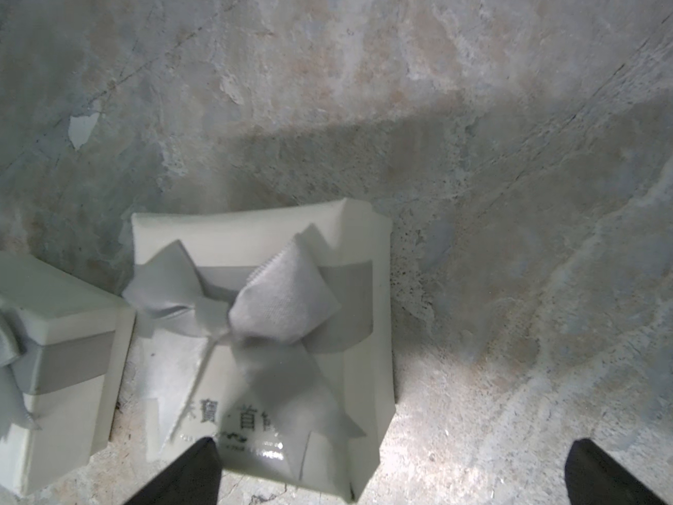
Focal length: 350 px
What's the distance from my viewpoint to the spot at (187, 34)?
17.7 cm
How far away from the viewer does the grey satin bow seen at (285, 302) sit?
9.0 cm
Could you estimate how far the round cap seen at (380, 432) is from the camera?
There isn't a round cap in this view.
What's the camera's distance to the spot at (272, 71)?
16.1 cm
